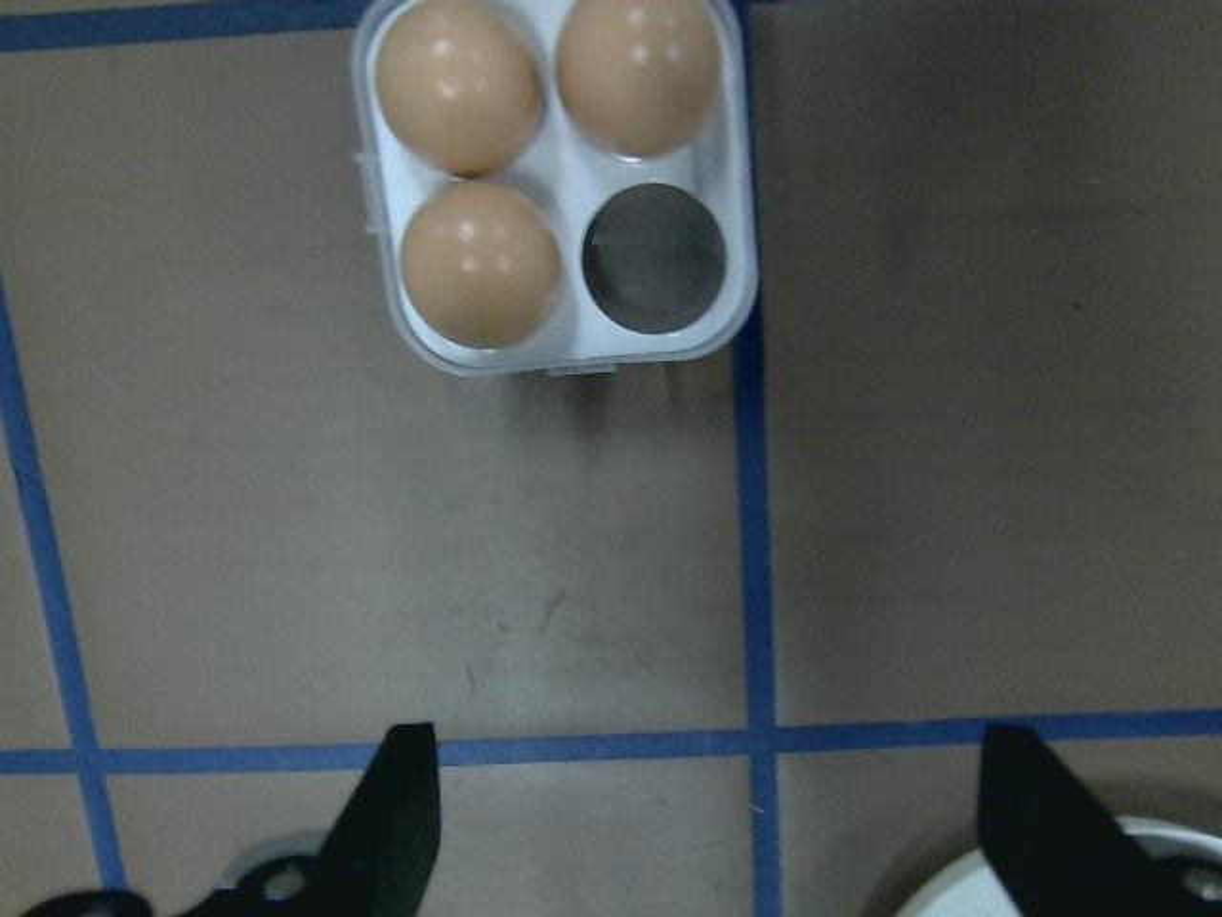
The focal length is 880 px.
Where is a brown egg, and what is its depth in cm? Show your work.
Pixel: (482, 256)
Edge pixels: (401, 265), (560, 265)
Size in the image = 560 - 401 = 159 px
Physical size: about 4.2 cm
Distance from the camera = focal length * physical size / size in the image = 880 * 4.2 / 159 = 23.2 cm
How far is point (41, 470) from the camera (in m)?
0.319
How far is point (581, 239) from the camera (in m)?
0.249
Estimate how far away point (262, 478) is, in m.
0.315
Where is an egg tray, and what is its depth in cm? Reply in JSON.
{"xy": [569, 176], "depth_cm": 24.6}
